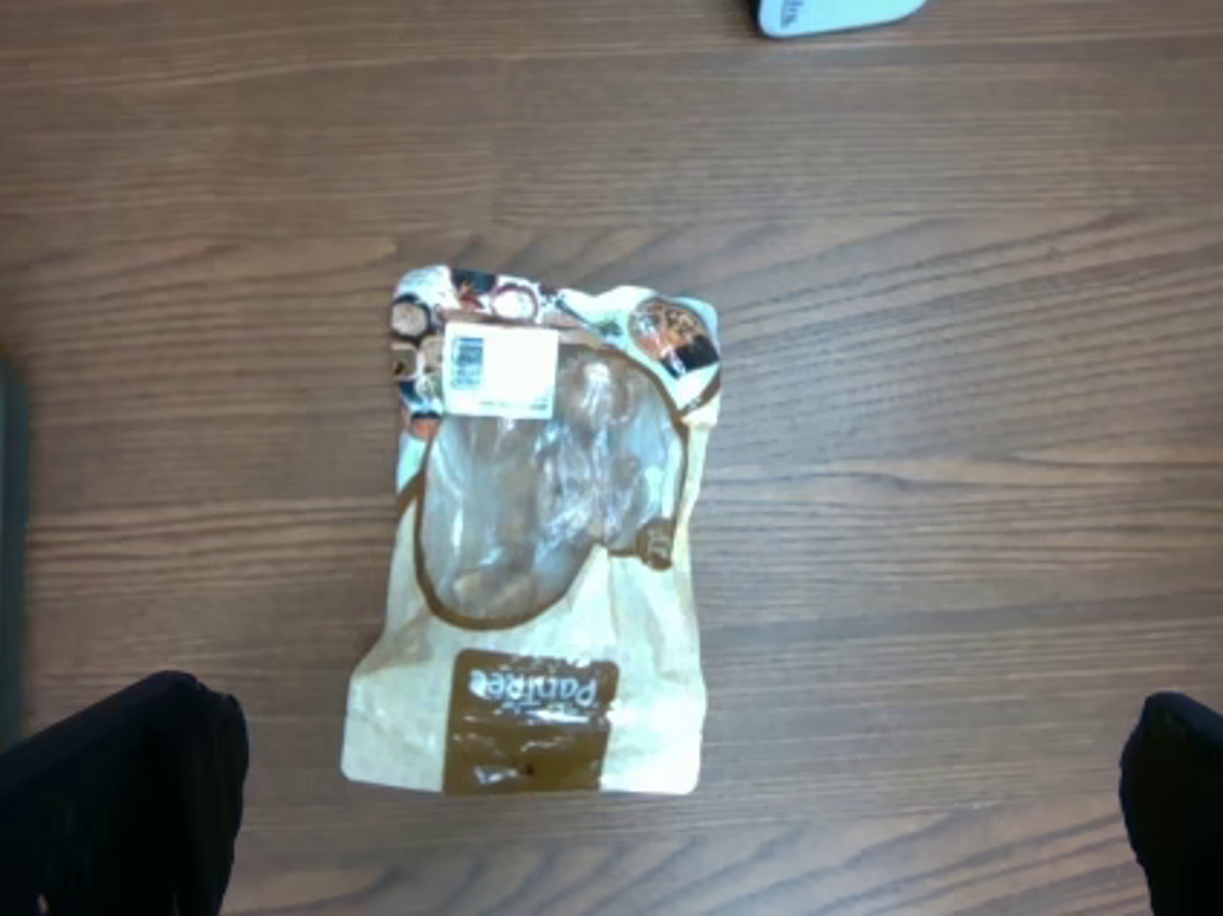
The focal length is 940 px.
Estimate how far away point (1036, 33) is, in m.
0.489
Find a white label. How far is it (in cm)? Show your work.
Pixel: (498, 356)
Edge pixels: (443, 368), (553, 374)
Apparent size = sqrt((553 - 443)^2 + (374 - 368)^2) = 110 px
True size: about 4.7 cm
Distance = focal length * true size / apparent size = 940 * 4.7 / 110 = 40.2 cm
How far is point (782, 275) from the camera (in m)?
0.460
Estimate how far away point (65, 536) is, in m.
0.417
